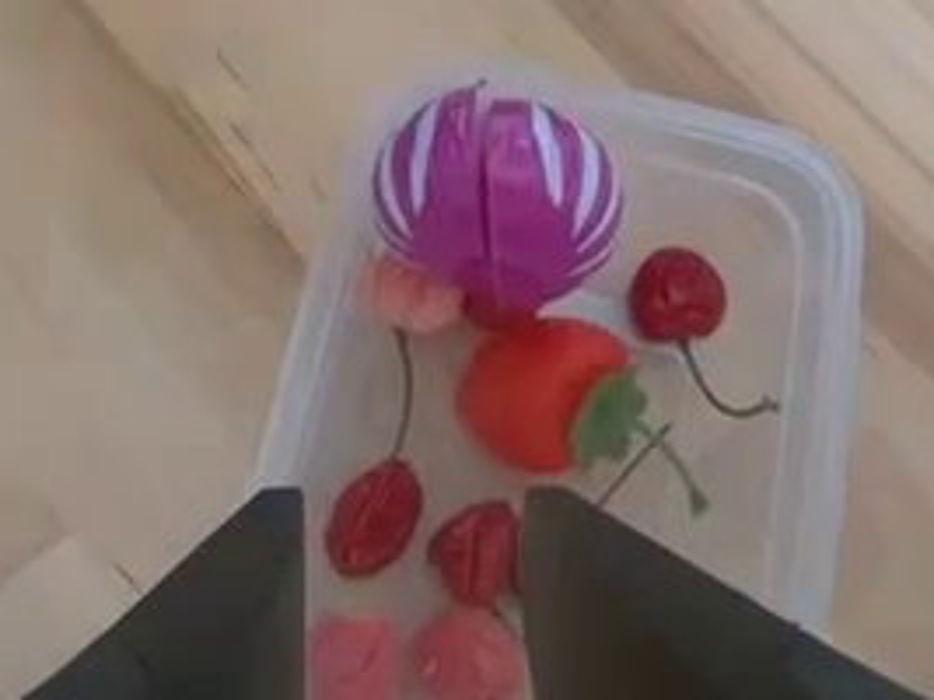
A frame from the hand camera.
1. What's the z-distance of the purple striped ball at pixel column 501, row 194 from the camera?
23.9cm
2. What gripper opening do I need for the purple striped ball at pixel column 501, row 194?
5.5cm
